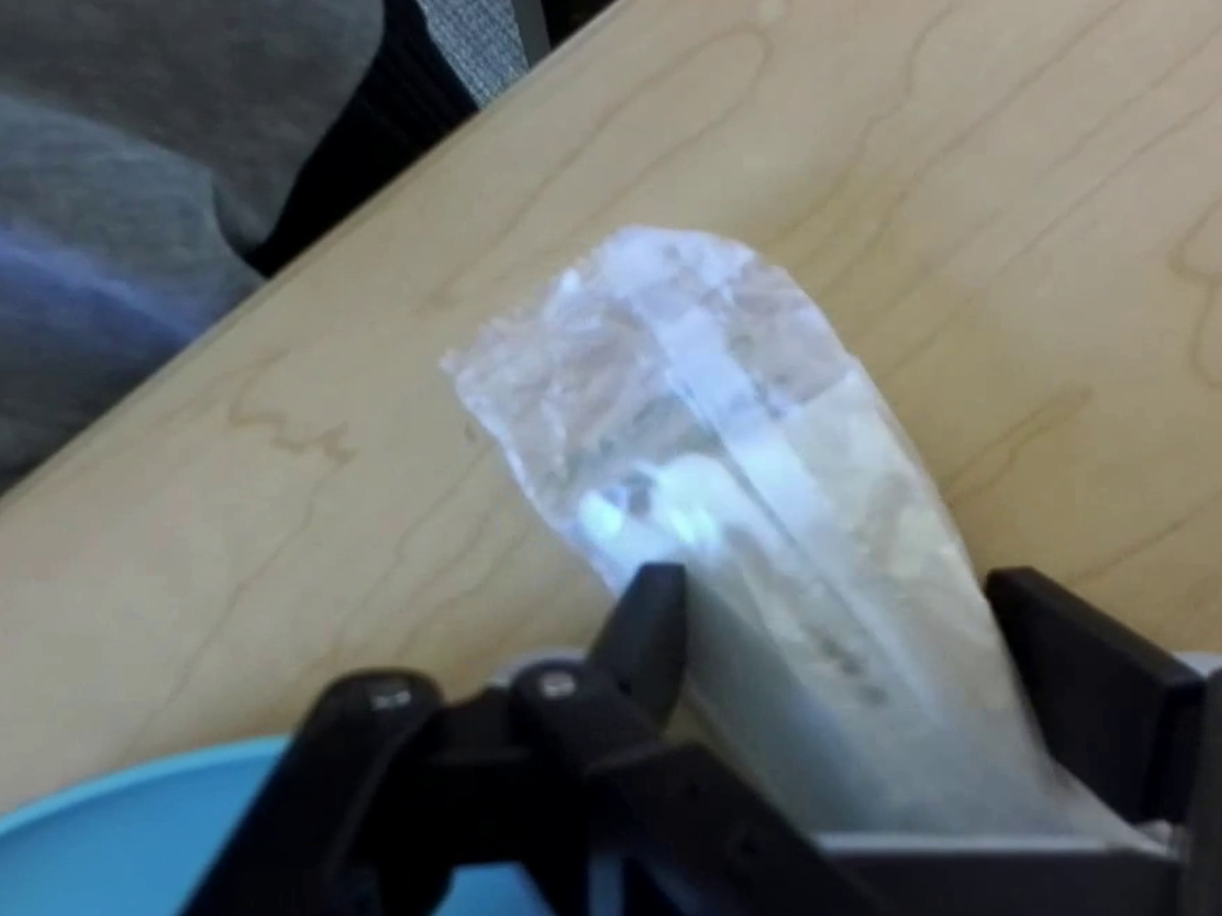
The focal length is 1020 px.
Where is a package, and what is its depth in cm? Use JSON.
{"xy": [785, 514], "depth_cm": 15.2}
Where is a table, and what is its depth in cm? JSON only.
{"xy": [1200, 276], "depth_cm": 17.5}
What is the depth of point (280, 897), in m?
0.087
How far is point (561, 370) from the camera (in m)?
0.164
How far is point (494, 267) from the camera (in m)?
0.176
